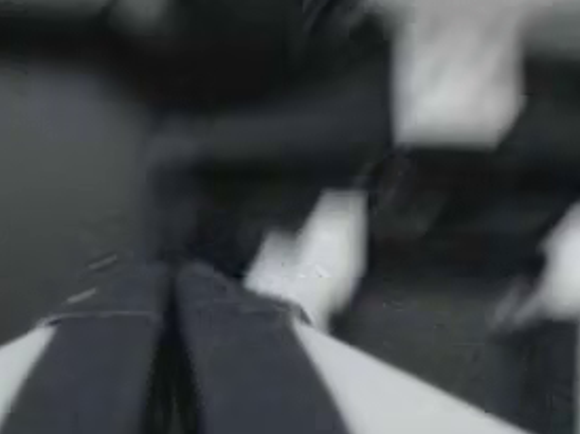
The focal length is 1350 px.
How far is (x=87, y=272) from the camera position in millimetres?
527

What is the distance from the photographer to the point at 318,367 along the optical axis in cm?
8.7

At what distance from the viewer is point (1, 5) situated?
2.096 feet

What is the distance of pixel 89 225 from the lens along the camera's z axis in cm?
54.8

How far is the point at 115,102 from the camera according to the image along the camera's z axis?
614 millimetres

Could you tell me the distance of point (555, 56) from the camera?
2.273 ft

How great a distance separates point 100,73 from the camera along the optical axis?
628mm

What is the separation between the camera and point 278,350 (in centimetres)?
9.1

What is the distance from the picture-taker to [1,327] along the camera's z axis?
19.40 inches
